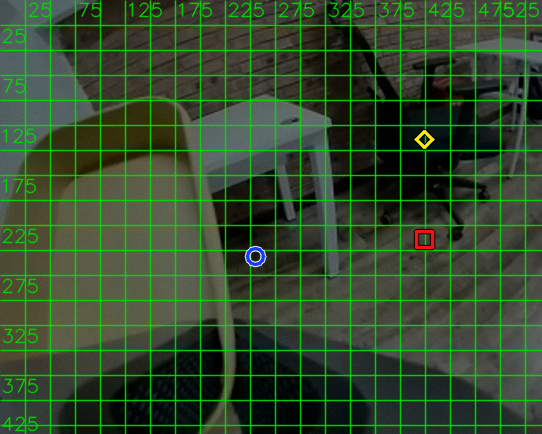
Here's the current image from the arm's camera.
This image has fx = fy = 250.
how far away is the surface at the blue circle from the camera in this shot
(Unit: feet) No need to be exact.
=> 5 ft
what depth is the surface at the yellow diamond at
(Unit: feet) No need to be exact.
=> 3 ft
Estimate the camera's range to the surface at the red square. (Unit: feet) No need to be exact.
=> 4 ft
